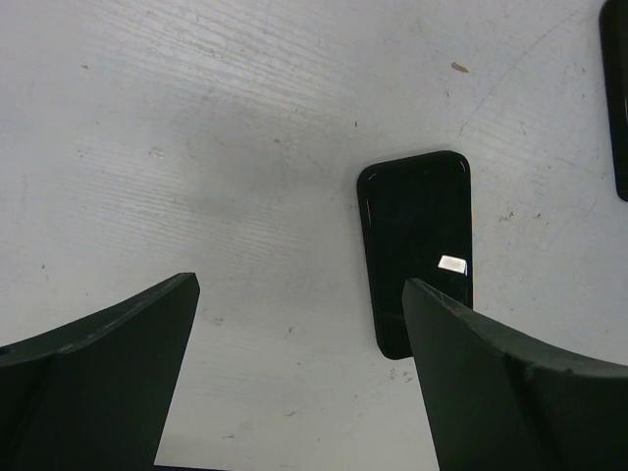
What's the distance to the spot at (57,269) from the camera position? ~23.8 cm
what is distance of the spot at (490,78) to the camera ~24.6 cm
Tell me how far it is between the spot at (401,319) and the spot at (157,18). ~24.6 cm
